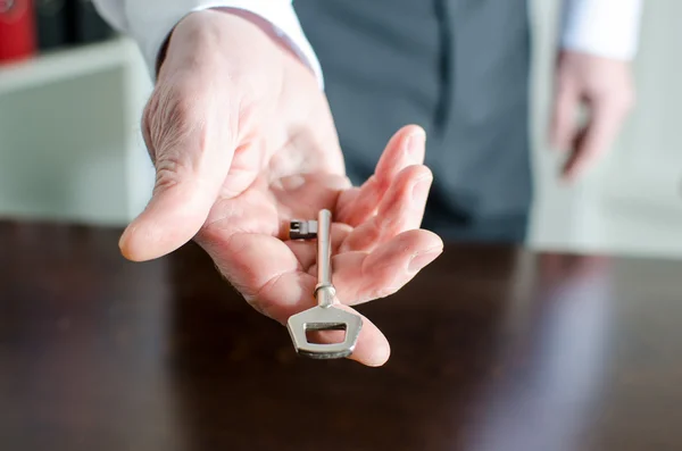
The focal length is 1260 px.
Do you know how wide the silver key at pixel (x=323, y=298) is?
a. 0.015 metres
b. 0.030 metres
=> b.
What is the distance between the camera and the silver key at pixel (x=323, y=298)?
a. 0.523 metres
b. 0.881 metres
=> a.
